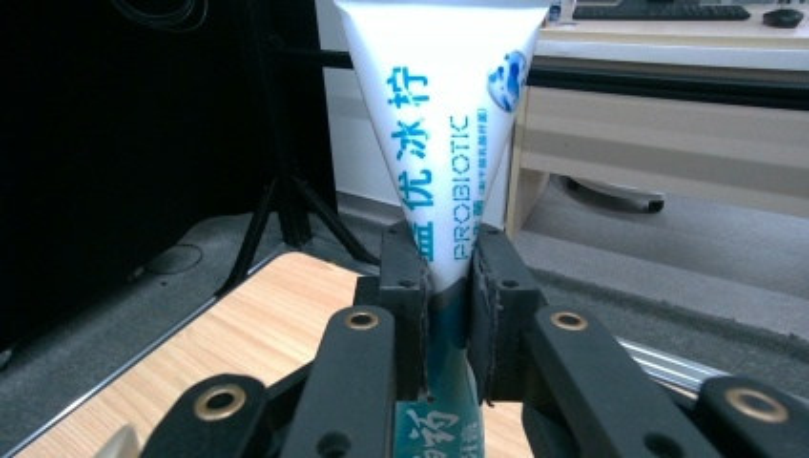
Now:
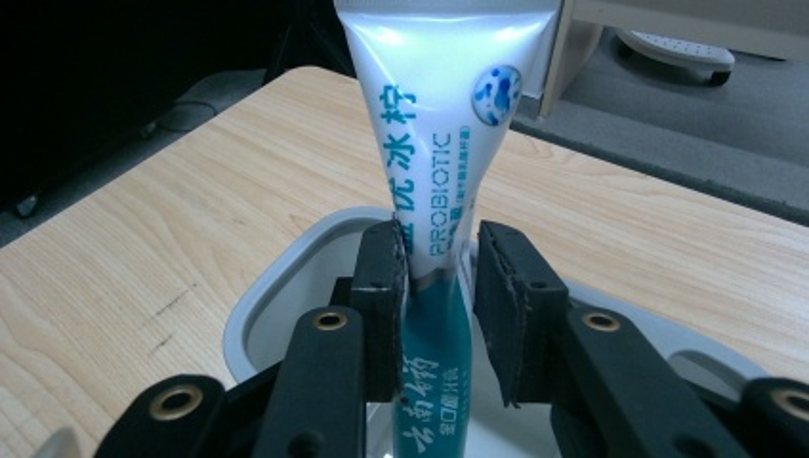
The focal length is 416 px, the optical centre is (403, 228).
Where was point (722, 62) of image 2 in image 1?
[654, 193]
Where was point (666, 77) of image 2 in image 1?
[612, 205]
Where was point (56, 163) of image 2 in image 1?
[39, 315]
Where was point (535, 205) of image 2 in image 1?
hidden
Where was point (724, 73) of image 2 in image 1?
[658, 202]
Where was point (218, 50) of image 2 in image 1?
[208, 200]
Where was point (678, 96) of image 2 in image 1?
[624, 222]
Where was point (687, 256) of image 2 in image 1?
hidden
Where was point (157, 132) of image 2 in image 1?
[144, 275]
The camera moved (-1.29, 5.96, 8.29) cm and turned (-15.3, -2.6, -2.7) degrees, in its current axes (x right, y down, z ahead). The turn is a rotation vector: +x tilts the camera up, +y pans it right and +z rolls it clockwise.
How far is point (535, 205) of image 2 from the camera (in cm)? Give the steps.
Match in image 1: hidden, so can't triangulate
Estimated depth ≈ 31.0 cm
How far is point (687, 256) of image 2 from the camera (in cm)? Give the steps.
Match in image 1: hidden, so can't triangulate
Estimated depth ≈ 27.3 cm
